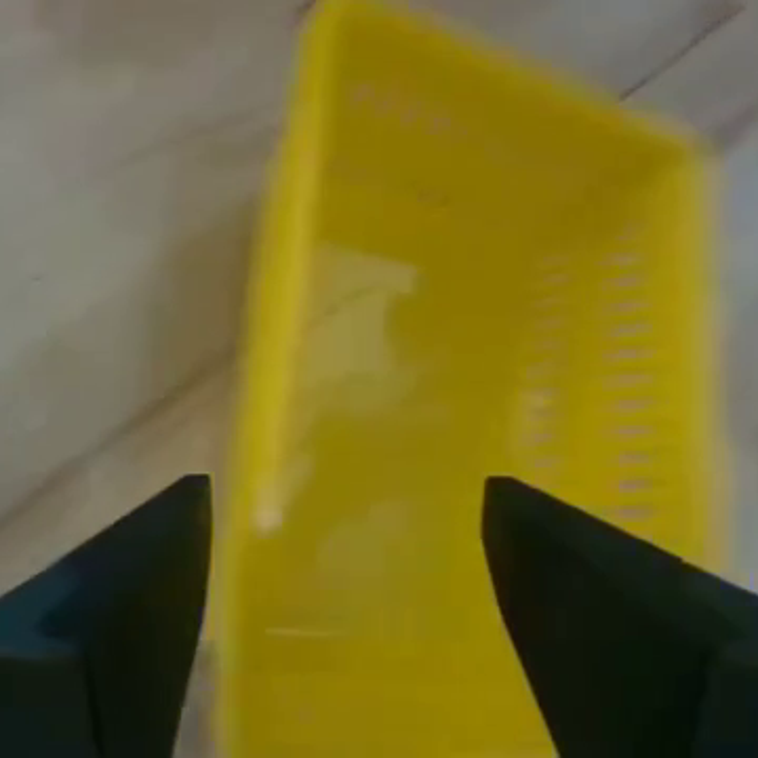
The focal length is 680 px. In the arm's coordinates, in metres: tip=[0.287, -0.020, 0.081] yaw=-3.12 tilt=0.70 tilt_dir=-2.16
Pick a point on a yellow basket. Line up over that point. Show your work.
Yellow basket: at (481, 314)
Where the gripper would land: (192, 515)
Error right in the picture ≈ 0.088 m
Error up in the picture ≈ 0.064 m
Picture right, in the arm's axes = (cos(yaw), sin(yaw)) = (cos(-3.12), sin(-3.12)) = (-1.000, -0.022)
Picture up, in the arm's axes = (-sin(yaw), cos(yaw)) = (0.022, -1.000)
Move = error right × picture right + error up × picture up = 0.088 × (-1.000, -0.022) + 0.064 × (0.022, -1.000) = (-0.087, -0.066) m
New position = tip + move = (0.287, -0.020) + (-0.087, -0.066) = (0.200, -0.086) m
Length of the move = √((-0.087)² + (-0.066)²) = 0.109 m
Lined up to begin with (within 0.02 m)? 0.109 ≥ 0.02, so no
